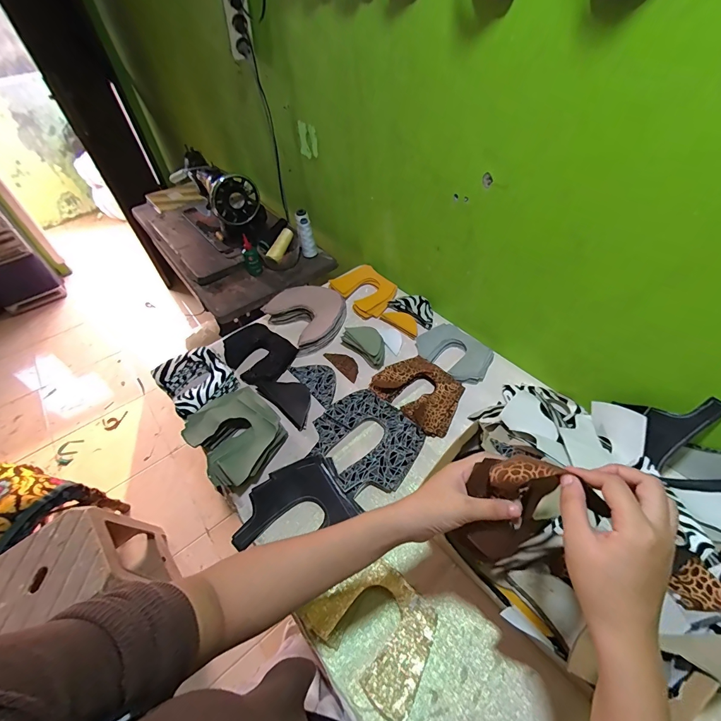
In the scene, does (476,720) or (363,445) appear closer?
(476,720)

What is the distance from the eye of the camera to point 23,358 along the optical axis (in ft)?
6.529

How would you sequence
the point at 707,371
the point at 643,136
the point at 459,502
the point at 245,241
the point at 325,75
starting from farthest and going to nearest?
the point at 245,241, the point at 325,75, the point at 707,371, the point at 643,136, the point at 459,502

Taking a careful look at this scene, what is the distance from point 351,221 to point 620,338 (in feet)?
2.270

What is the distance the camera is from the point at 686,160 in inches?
15.46

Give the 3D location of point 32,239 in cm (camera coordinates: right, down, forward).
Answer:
(-186.9, -68.9, 201.9)

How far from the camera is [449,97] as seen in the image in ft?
1.869

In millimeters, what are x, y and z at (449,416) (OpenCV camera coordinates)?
(168, 106, 671)

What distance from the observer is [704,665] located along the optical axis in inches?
13.78

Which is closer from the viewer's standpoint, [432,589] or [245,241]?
[432,589]

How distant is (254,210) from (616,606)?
1.099 meters

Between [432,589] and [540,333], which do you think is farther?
[540,333]

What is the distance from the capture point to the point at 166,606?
25.8 cm

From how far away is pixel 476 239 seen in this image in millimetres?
668

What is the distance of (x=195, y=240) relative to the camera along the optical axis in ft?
3.716

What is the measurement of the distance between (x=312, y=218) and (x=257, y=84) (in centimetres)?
35.9

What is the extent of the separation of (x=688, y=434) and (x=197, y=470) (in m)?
1.539

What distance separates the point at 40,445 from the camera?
1.521 metres

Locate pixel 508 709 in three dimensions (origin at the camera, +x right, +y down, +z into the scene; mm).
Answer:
(176, 414, 420)

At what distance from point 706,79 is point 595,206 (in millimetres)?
158

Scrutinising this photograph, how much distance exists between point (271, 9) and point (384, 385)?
0.840 m

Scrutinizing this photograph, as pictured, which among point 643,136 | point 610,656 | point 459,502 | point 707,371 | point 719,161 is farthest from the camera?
point 707,371

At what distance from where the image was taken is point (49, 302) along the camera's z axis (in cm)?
222.2
